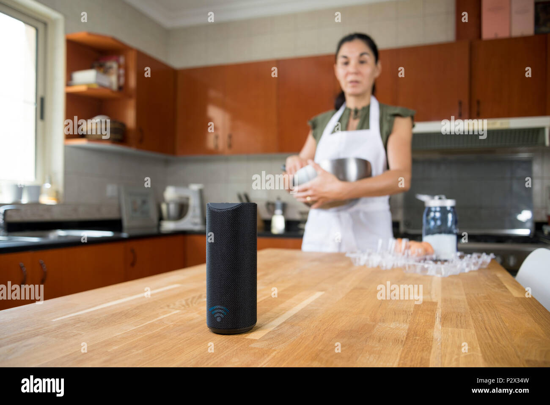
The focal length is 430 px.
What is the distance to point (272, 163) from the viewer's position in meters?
3.58

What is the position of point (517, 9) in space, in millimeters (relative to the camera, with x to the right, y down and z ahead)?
(1617, -1289, 2863)

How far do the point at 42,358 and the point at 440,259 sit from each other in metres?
1.10

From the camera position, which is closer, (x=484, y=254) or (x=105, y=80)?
(x=484, y=254)

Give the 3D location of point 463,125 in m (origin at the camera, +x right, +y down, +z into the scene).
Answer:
(1.22, -0.50, 2.78)

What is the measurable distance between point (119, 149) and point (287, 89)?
1.28m

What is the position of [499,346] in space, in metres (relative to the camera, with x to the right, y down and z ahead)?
(0.29, 0.19, 0.56)

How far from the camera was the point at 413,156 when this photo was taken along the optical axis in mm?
3100

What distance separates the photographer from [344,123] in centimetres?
186

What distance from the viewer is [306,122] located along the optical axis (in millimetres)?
3105

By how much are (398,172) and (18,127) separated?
229 cm

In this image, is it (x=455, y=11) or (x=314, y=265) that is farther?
(x=455, y=11)

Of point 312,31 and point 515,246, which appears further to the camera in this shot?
point 312,31

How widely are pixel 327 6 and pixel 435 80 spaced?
1.17 m

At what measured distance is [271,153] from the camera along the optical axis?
326cm

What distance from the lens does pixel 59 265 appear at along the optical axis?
6.49 ft

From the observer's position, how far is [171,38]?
391 centimetres

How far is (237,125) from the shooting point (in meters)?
3.31

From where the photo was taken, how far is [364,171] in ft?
4.91

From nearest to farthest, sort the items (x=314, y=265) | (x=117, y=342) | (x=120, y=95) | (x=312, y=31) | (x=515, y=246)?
(x=117, y=342) → (x=314, y=265) → (x=515, y=246) → (x=120, y=95) → (x=312, y=31)

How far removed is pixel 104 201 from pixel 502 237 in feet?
8.63

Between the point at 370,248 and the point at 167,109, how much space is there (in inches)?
92.8

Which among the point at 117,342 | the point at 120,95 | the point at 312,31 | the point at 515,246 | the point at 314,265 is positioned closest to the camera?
the point at 117,342
